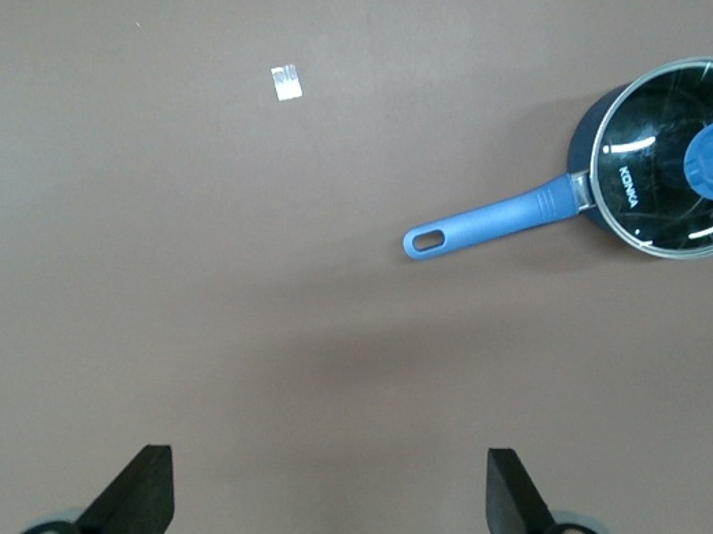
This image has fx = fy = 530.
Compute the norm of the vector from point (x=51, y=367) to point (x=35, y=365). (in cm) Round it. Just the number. 2
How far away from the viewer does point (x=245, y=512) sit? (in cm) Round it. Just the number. 63
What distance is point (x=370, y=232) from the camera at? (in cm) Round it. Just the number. 56
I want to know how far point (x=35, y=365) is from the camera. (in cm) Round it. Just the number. 60
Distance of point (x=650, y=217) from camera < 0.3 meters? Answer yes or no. No.
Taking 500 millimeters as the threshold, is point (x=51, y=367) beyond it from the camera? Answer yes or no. Yes.
